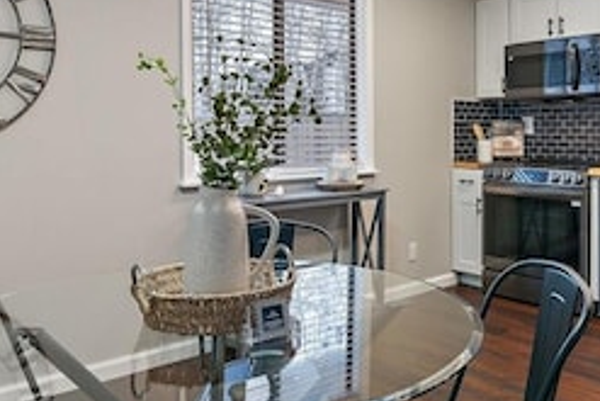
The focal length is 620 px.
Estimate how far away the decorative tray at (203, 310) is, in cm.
152.6
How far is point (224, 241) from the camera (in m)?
1.561
